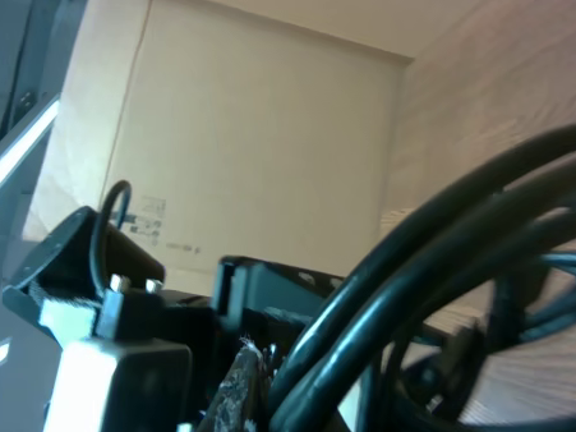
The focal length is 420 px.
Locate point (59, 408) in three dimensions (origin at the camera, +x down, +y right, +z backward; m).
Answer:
(0.062, -0.074, -0.132)

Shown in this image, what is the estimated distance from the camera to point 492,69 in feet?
2.222

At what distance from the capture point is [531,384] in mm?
482

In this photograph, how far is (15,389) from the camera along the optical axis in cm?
315.1

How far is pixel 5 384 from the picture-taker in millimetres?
3137

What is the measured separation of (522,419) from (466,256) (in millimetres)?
534

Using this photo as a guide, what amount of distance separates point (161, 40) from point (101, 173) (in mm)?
350

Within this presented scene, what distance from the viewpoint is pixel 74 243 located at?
208mm

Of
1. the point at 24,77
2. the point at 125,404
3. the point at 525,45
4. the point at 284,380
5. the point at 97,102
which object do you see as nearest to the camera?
the point at 284,380

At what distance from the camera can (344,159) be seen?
1047 millimetres

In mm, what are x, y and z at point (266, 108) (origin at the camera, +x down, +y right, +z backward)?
(-266, -54, -1023)

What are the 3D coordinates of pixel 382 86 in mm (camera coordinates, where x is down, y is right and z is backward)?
(-334, 243, -1070)

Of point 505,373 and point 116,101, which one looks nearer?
point 505,373

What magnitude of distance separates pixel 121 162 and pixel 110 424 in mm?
917

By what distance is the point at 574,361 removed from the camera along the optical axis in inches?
17.07

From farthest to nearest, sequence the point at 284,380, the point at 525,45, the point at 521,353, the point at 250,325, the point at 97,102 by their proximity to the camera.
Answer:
the point at 97,102 → the point at 525,45 → the point at 521,353 → the point at 250,325 → the point at 284,380

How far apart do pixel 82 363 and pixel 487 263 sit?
0.125 meters

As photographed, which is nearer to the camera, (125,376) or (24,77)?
(125,376)

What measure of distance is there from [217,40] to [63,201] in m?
0.527

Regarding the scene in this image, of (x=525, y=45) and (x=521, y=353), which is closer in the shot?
(x=521, y=353)

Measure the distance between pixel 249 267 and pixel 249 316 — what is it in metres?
0.021

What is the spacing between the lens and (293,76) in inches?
40.78

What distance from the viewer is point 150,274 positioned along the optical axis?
0.760 ft
